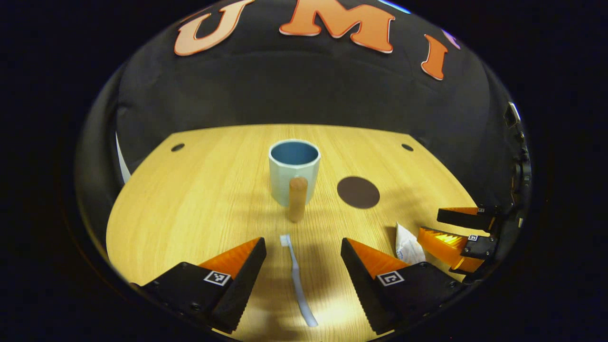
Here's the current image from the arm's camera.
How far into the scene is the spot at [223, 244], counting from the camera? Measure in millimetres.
roughly 170 mm
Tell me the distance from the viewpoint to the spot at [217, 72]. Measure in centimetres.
roughly 37 cm
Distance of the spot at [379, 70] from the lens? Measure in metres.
roughly 0.37 m
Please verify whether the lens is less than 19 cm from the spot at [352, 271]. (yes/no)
yes
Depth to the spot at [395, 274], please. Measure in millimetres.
roughly 58 mm
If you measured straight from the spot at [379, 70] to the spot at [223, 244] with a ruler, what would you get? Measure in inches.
roughly 27 in
